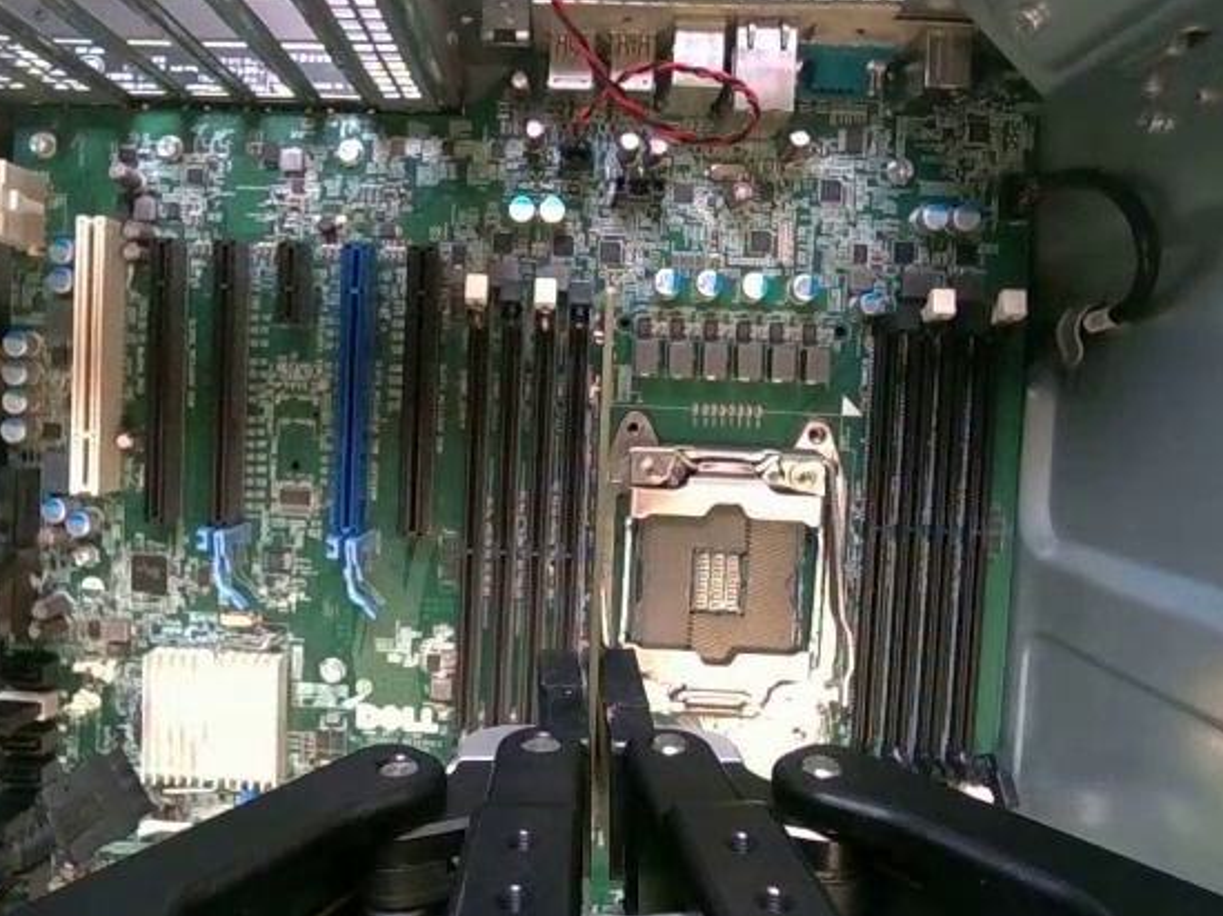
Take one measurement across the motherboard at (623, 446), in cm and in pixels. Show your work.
Real size: about 30.9 cm
Opposite edges: (37, 468), (1017, 432)
Size in the image = sqrt((1017 - 37)^2 + (468 - 432)^2) = 981 px
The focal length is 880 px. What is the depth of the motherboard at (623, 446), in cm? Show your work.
Distance from the camera = focal length * real size / size in the image = 880 * 30.9 / 981 = 27.7 cm
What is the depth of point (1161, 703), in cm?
20.5
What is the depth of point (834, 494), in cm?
26.7
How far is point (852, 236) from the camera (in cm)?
26.9
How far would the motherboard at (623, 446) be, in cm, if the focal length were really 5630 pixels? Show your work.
Distance from the camera = focal length * real size / size in the image = 5630 * 30.9 / 981 = 177.3 cm
